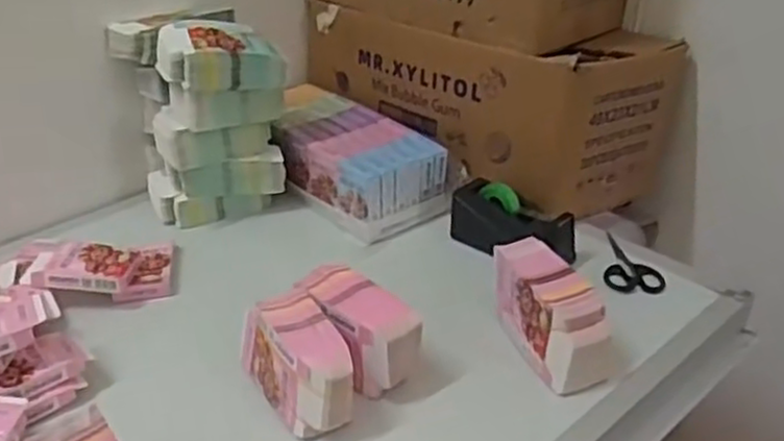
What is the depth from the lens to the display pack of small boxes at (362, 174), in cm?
108.2
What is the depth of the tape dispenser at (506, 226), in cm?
95.8
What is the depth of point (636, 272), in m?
0.91
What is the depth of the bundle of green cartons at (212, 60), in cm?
94.3
